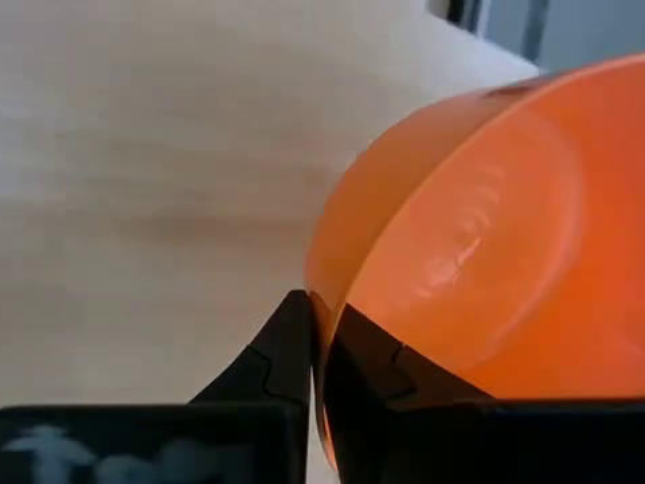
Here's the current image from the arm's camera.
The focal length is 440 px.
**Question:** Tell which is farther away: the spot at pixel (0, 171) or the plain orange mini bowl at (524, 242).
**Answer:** It would be the plain orange mini bowl at (524, 242).

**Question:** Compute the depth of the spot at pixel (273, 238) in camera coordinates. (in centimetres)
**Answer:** The depth is 15.3 cm.

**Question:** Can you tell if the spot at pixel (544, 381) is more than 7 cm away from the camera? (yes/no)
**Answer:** yes

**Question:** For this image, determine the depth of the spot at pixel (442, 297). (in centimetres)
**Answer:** Roughly 14.6 cm.

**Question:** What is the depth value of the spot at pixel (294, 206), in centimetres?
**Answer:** 15.5 cm, roughly.

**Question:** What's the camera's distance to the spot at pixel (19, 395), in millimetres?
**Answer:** 120 mm or so.

